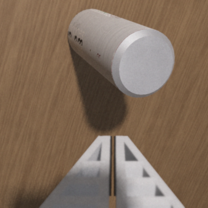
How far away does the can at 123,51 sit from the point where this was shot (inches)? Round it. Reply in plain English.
8 inches or so.
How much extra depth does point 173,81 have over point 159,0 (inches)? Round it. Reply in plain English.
Point 173,81 sits 2 inches further back.
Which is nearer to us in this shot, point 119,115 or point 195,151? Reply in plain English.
That would be point 119,115.
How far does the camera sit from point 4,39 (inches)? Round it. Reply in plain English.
About 12 inches from the camera.
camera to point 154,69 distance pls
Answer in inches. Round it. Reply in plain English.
About 9 inches from the camera.
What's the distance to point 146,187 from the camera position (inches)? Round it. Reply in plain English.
I'd say 4 inches.
